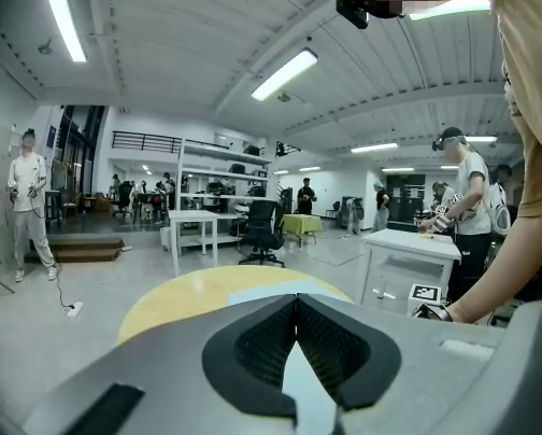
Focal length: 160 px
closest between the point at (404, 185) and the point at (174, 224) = the point at (174, 224)
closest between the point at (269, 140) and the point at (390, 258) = the point at (390, 258)
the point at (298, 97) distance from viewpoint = 2.5 meters
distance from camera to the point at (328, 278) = 2.2 meters
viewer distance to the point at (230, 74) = 2.2 meters
